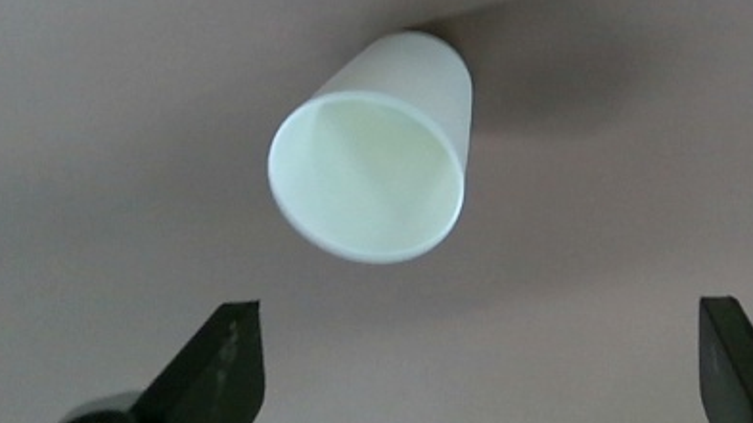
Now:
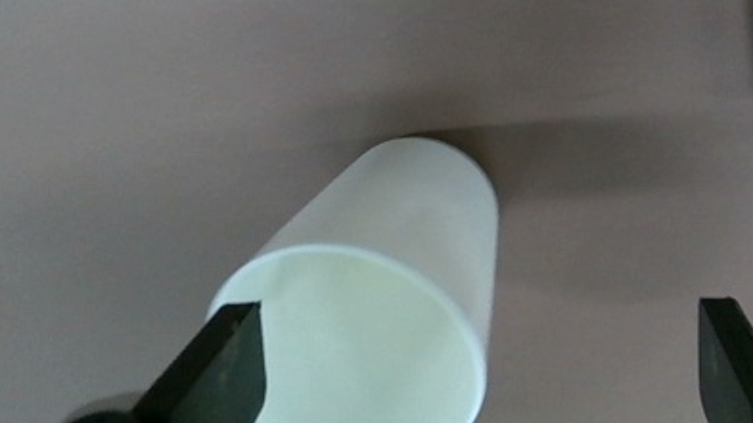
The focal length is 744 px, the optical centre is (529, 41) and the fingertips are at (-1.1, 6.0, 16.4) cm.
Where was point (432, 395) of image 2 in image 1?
[432, 205]
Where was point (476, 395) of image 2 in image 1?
[459, 190]
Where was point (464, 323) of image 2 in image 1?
[444, 138]
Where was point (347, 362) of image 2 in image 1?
[369, 194]
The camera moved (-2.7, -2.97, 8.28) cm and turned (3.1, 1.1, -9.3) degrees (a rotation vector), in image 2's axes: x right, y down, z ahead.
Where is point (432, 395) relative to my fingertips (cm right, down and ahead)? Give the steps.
Match in image 1: (432, 205)
Lens distortion: small
Without the rotation = (432, 205) rotated by (-3.1, -1.1, 9.3) degrees = (387, 229)
Disparity in y = 229 - 395 = -166 px
Pixels from centre = 229 - 41 = 188 px
Depth = (focal length * move down - pixels from centre * move ahead) / disparity = (744 * (-2.97) - 188 * 8.28) / (-166) = (-2209.68 - 1556.64) / (-166) = -3766.32 / (-166) = 22.7 cm
Right of the camera = (x - centre x) * depth / focal length = (432 - 529) * 22.7 / 744 = -3.0 cm
Down from the camera = (y - centre y) * depth / focal length = (395 - 41) * 22.7 / 744 = 10.8 cm
From the fingertips = (right, down, depth) - fingertips = (-3.0, 10.8, 22.7) - (-1.1, 6.0, 16.4) = (-1.9, 4.8, 6.3) cm
If I closed now, would that point be between the fingertips? no
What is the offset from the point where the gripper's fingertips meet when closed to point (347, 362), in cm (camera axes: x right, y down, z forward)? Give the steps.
Match in image 1: (369, 194)
Lens distortion: small
Without the rotation = (369, 194) rotated by (-3.1, -1.1, 9.3) degrees = (326, 207)
Disparity in y = 207 - 362 = -155 px
Pixels from centre = 207 - 41 = 166 px
Depth = (focal length * move down - pixels from centre * move ahead) / disparity = (744 * (-2.97) - 166 * 8.28) / (-155) = (-2209.68 - 1374.48) / (-155) = -3584.16 / (-155) = 23.1 cm
Right of the camera = (x - centre x) * depth / focal length = (347 - 529) * 23.1 / 744 = -5.7 cm
Down from the camera = (y - centre y) * depth / focal length = (362 - 41) * 23.1 / 744 = 10.0 cm
From the fingertips = (right, down, depth) - fingertips = (-5.7, 10.0, 23.1) - (-1.1, 6.0, 16.4) = (-4.6, 4.0, 6.7) cm
If I closed now, would that point be between the fingertips? no
